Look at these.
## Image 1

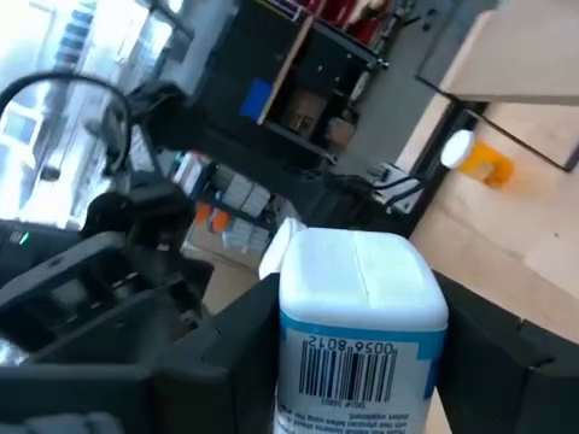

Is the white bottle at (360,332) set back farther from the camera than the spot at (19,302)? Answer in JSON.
{"estimate": false}
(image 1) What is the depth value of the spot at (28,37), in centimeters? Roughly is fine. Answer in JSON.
{"estimate_cm": 332}
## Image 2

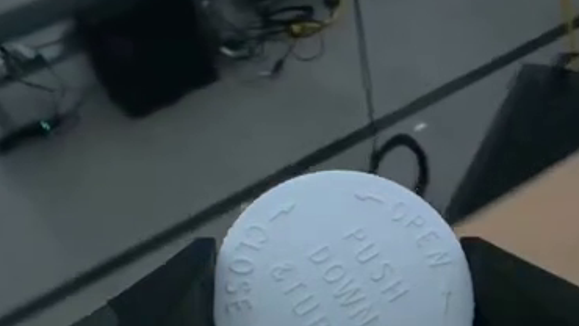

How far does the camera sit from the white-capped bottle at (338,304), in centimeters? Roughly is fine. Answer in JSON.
{"estimate_cm": 9}
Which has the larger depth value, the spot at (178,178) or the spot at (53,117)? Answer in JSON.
{"estimate": "spot at (53,117)"}
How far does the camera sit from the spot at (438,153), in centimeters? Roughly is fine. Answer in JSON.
{"estimate_cm": 174}
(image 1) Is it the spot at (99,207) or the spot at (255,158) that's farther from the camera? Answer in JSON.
{"estimate": "spot at (255,158)"}
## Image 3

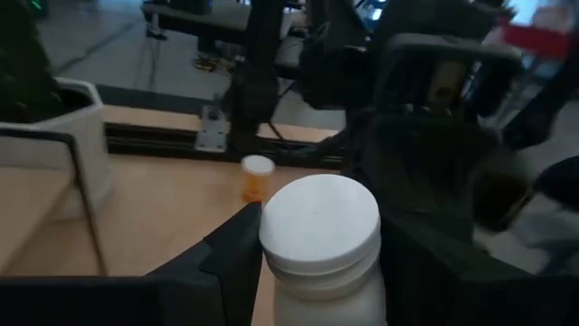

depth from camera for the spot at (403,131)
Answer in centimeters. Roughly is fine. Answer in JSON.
{"estimate_cm": 14}
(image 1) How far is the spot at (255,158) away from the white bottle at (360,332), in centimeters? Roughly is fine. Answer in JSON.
{"estimate_cm": 48}
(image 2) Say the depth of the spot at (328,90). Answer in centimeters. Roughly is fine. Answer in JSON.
{"estimate_cm": 218}
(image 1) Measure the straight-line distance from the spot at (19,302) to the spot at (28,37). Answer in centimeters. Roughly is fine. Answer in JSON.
{"estimate_cm": 405}
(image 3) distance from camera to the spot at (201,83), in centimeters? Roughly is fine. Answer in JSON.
{"estimate_cm": 292}
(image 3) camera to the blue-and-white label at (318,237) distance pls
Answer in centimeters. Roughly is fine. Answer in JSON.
{"estimate_cm": 8}
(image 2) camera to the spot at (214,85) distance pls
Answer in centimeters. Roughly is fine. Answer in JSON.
{"estimate_cm": 241}
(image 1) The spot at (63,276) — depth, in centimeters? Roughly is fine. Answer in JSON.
{"estimate_cm": 16}
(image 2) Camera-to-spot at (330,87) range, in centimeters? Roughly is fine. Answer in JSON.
{"estimate_cm": 219}
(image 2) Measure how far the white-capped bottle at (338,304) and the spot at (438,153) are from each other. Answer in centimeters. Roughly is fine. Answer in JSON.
{"estimate_cm": 173}
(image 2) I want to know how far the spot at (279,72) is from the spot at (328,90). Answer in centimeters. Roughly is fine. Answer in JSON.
{"estimate_cm": 30}
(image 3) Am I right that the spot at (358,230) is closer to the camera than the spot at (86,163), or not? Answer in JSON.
{"estimate": true}
